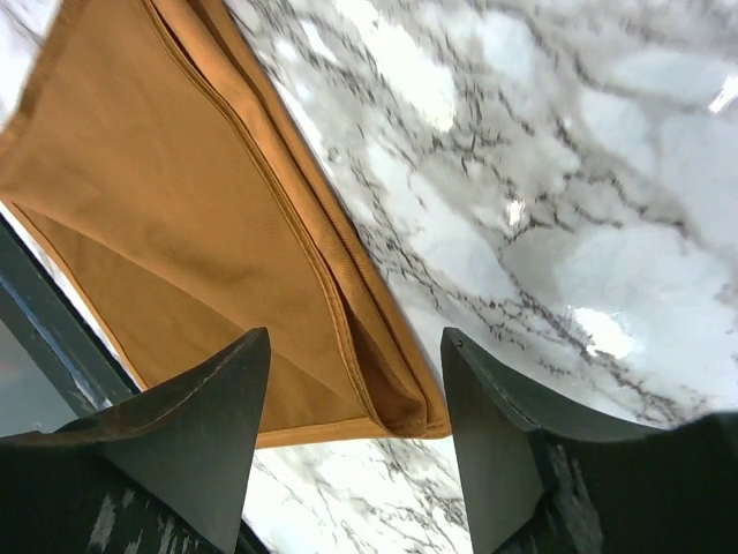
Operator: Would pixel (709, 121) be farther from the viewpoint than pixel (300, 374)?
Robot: no
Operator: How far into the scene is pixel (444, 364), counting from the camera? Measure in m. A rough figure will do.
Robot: 0.15 m
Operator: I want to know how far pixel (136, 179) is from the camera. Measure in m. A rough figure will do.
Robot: 0.24 m
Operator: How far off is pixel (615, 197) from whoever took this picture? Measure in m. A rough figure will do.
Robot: 0.13 m
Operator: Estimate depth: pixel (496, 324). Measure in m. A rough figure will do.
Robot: 0.17 m
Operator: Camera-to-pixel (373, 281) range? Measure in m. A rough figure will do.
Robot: 0.18 m
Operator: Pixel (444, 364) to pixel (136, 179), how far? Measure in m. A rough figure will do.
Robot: 0.19 m
